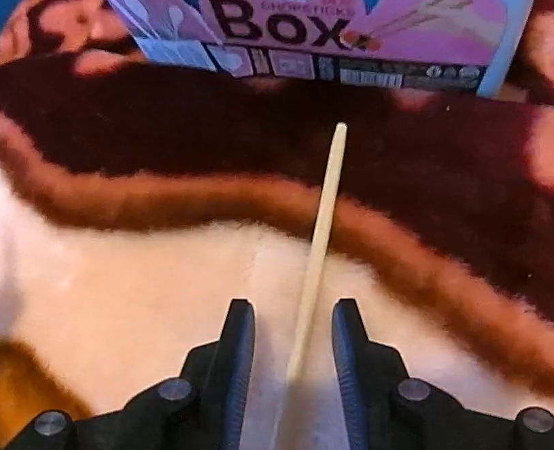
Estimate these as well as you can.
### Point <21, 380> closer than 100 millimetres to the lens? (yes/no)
No

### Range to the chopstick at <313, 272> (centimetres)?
13.6 centimetres

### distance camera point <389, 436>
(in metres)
0.072 metres

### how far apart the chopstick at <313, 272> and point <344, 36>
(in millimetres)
86 millimetres

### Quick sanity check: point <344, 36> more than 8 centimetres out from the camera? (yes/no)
Yes

